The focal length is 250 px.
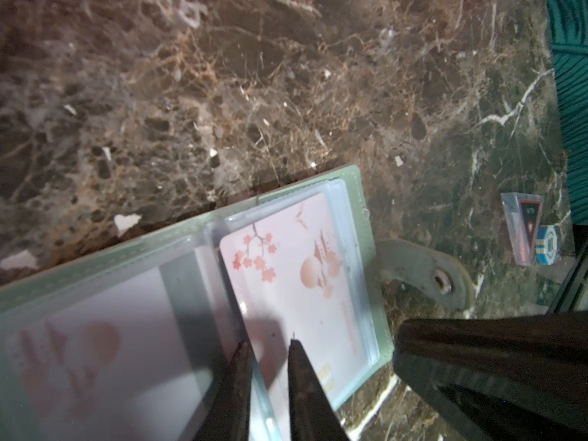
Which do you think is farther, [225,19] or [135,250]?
[225,19]

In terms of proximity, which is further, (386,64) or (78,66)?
(386,64)

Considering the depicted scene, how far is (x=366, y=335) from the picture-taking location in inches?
5.29

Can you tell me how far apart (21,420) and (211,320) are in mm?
53

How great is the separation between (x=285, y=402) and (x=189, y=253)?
2.86 inches

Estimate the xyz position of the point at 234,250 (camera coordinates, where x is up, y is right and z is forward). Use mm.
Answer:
(-10, -23, 91)

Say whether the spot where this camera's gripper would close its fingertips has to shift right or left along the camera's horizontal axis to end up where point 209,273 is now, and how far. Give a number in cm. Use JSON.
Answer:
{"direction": "left", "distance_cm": 1.9}

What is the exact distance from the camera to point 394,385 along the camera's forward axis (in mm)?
162

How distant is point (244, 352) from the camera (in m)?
0.085

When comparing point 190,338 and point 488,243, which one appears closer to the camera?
point 190,338

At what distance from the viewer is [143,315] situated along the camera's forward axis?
0.074 m

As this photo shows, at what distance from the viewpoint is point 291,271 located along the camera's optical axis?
10.6cm

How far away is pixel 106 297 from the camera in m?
0.069

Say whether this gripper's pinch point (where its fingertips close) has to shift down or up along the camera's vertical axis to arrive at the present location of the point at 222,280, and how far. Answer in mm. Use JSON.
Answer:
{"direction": "up", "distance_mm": 28}

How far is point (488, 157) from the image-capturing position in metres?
0.229

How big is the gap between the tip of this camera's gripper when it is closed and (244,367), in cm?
1.7

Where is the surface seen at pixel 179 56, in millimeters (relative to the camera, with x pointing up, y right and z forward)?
(56, -42, 85)

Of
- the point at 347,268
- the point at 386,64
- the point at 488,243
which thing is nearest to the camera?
the point at 347,268

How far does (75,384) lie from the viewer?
0.214 feet

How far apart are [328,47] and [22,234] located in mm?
142

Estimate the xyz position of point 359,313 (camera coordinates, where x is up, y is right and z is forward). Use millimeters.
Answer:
(-44, 32, 131)

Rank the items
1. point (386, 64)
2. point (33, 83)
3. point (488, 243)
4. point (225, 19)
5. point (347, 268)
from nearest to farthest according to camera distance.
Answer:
point (33, 83), point (225, 19), point (347, 268), point (386, 64), point (488, 243)

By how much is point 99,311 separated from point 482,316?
0.899 feet

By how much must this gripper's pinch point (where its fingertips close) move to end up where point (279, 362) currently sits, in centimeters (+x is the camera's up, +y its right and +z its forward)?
(-0.6, 0.5, 0.8)

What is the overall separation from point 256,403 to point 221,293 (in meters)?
0.044

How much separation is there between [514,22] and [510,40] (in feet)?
0.069

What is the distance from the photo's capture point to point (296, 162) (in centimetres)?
11.6
